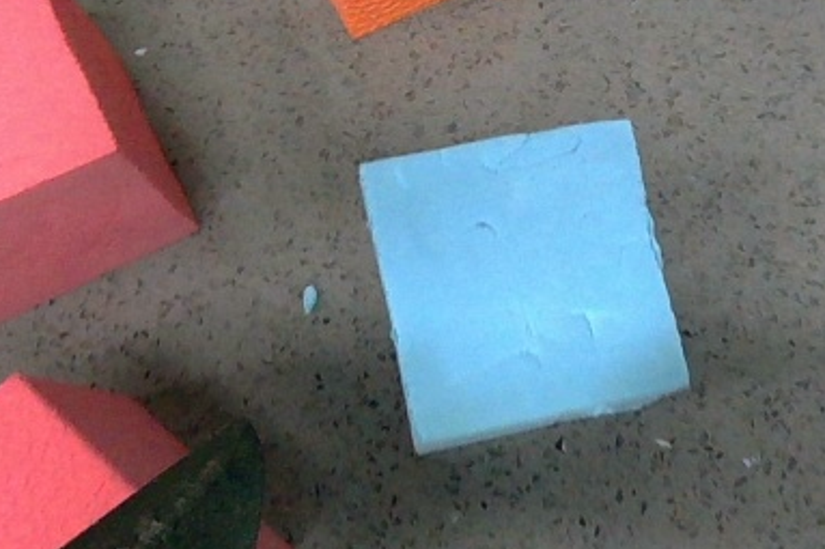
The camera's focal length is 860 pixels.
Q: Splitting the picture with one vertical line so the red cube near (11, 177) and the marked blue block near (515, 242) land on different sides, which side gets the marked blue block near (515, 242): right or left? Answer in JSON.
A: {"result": "right"}
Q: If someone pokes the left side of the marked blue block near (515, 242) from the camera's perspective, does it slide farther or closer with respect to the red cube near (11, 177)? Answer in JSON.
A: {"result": "farther"}
